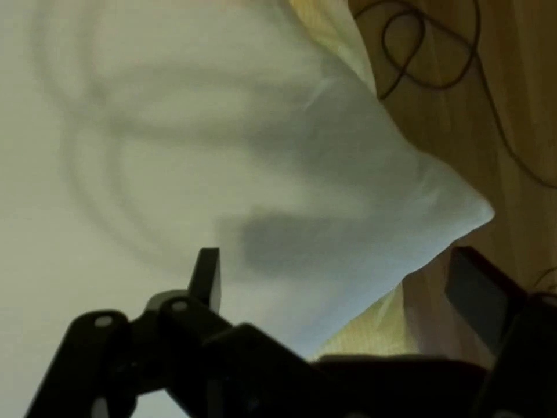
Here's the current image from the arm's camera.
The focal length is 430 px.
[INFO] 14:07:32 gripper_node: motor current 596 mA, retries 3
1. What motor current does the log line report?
596 mA
2. Which sits in front relative to the camera, the spot at column 550, row 181 or the pillow at column 115, row 191? Use a full sentence.
Checking the spot at column 550, row 181 against the pillow at column 115, row 191, the one with less depth is the pillow at column 115, row 191.
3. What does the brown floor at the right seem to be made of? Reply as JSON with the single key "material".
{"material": "wood"}
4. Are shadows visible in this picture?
Yes, there are shadows in the picture.
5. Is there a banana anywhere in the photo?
No, there isn't
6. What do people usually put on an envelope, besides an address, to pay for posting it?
A postage stamp
